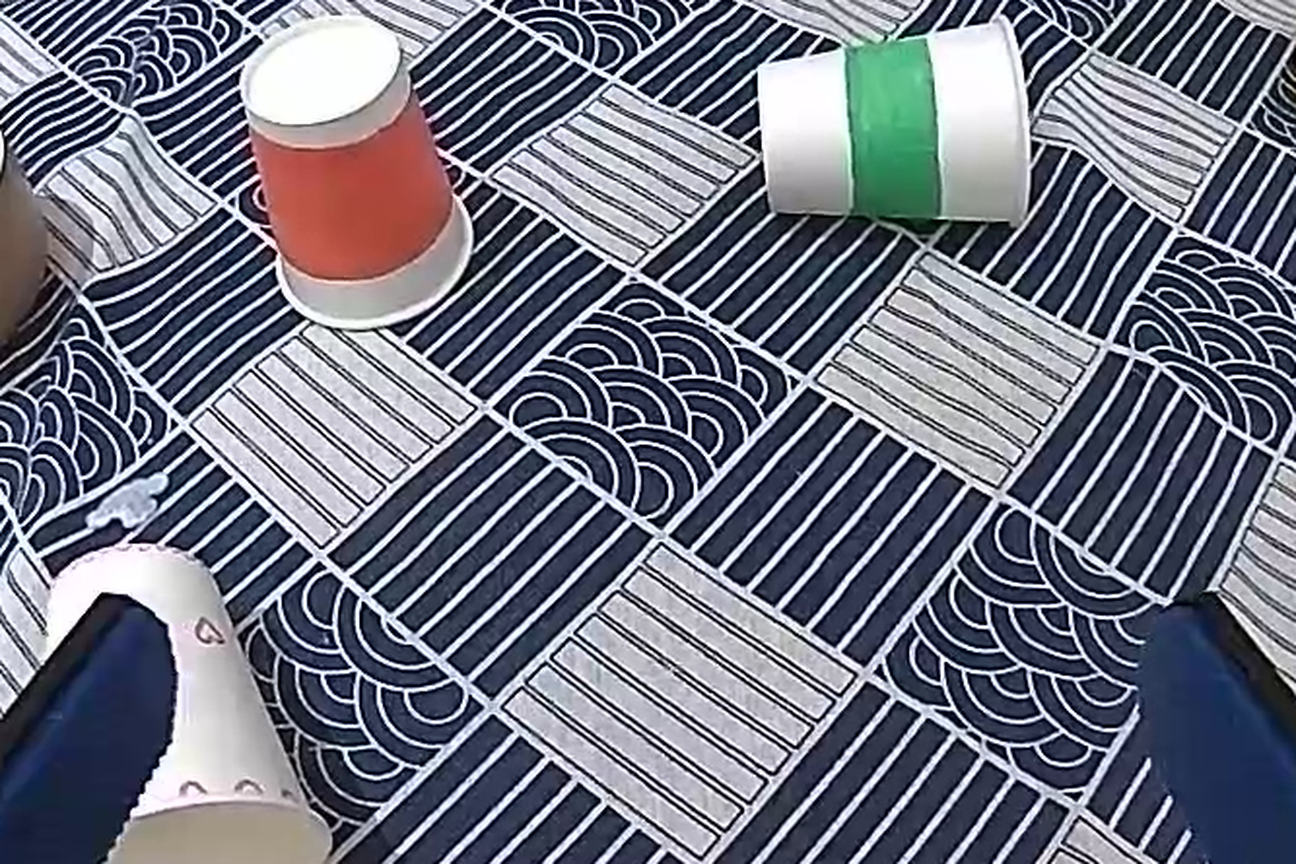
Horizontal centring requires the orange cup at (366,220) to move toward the right.
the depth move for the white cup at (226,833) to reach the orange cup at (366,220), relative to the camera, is farther
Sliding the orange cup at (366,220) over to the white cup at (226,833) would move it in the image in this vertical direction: down.
